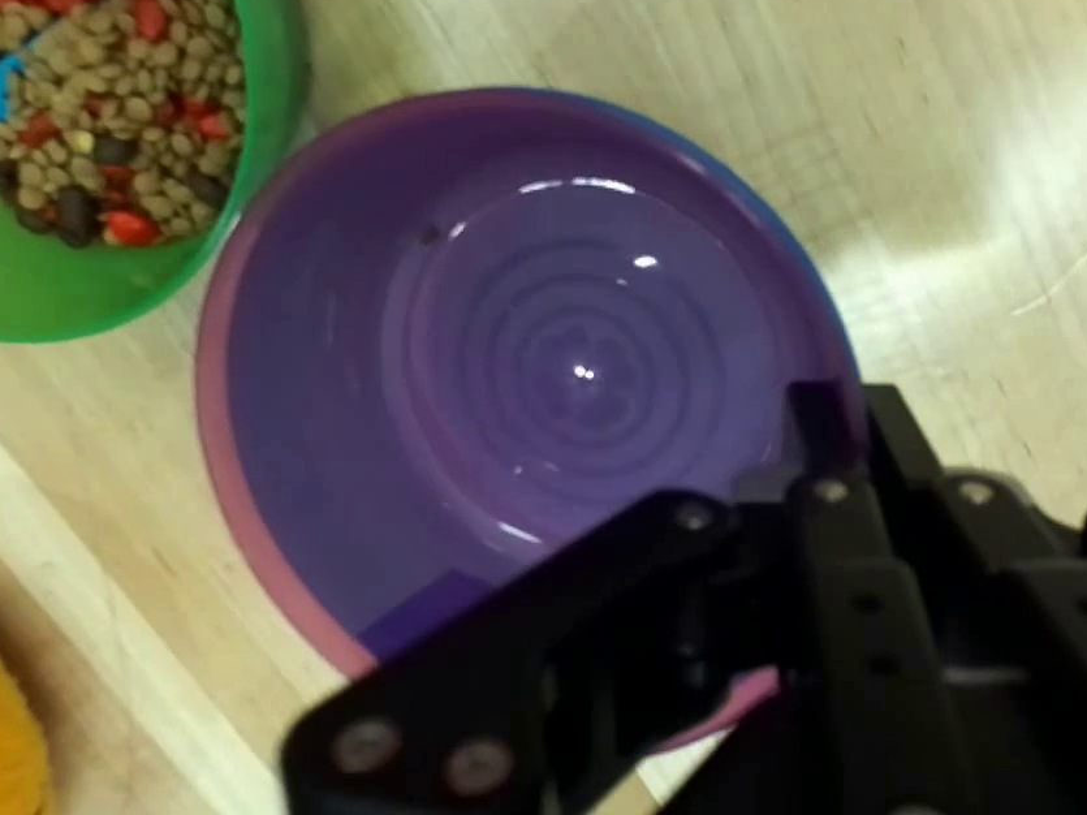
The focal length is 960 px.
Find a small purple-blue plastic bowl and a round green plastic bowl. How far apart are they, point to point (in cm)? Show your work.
Small purple-blue plastic bowl: at (547, 333), depth: about 19.3 cm
Round green plastic bowl: at (0, 281), depth: about 21.2 cm
Offset in the image plane: about 12.4 cm
Depth offset = 21.2 - 19.3 = 1.9 cm
Total distance = sqrt(offset in the image plane^2 + depth offset^2) = sqrt(12.4^2 + 1.9^2) = 12.5 cm
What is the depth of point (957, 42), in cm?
20.4
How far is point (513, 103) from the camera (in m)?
0.157
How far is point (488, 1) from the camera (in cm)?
21.2
